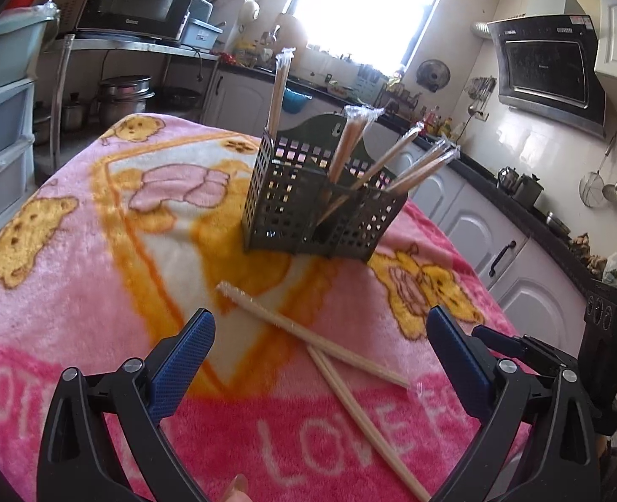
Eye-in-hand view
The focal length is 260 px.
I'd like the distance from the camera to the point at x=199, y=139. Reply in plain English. Estimated at 0.509m.
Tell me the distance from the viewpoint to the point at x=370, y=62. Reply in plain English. I'd estimate 1.694m.
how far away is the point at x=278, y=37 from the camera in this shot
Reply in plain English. 1.501m from the camera.
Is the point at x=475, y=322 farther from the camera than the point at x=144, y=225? Yes.
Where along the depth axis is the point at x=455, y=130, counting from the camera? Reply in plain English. The camera is 1.590m from the point at x=455, y=130.
